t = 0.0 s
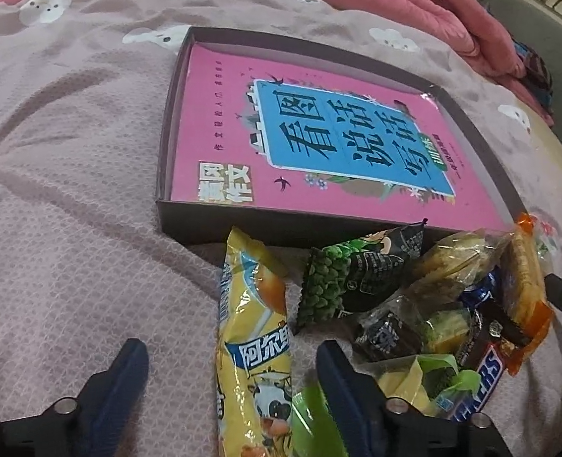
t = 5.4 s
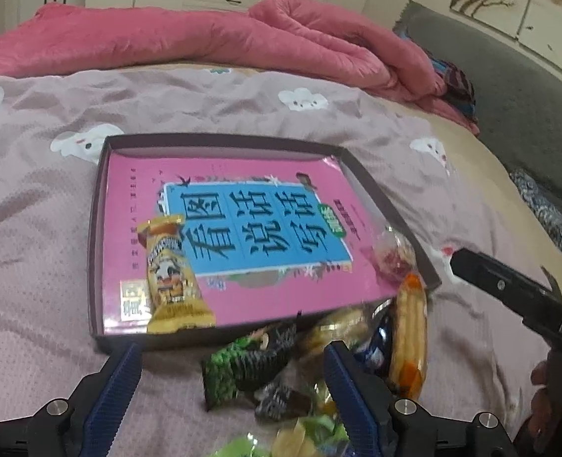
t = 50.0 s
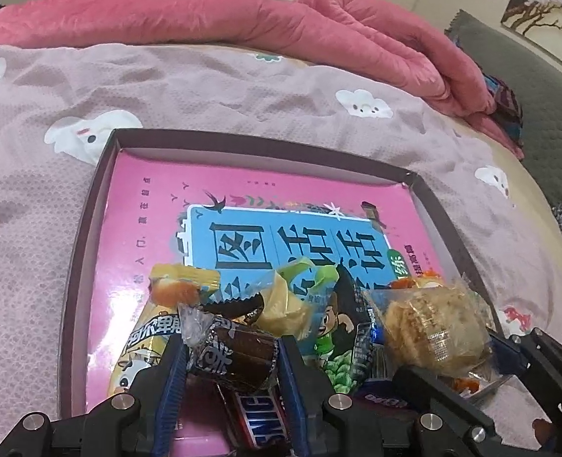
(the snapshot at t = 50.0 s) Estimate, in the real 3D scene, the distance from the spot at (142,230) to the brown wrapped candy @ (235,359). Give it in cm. ~11.8 centimeters
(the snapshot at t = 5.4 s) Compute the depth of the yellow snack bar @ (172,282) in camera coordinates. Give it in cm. ~17.8 centimeters
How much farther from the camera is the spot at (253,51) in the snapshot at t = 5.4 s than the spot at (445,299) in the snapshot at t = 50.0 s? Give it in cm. 54.2 centimeters
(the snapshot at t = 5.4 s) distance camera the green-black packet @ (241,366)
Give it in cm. ~15.4 centimeters
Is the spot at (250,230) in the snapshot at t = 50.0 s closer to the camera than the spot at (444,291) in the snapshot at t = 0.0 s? no
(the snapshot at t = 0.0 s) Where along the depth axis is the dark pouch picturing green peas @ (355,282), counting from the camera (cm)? ~12.5 centimeters
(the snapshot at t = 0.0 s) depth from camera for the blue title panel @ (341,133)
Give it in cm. ~23.0 centimeters
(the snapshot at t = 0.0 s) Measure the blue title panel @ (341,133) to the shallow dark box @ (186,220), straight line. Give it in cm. ~15.4 centimeters
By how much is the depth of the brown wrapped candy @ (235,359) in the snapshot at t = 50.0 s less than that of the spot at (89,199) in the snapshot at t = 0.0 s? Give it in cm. 2.9 centimeters
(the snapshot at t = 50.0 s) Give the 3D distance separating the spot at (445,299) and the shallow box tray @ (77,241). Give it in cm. ~18.7 centimeters
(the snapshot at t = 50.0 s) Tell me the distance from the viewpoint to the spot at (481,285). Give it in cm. ~22.8 centimeters
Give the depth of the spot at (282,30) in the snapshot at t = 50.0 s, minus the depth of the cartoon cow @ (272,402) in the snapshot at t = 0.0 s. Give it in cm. 46.3 centimeters
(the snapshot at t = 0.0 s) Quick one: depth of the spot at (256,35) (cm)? ~25.9 centimeters
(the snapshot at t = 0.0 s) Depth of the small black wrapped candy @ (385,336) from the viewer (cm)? ~13.1 centimeters
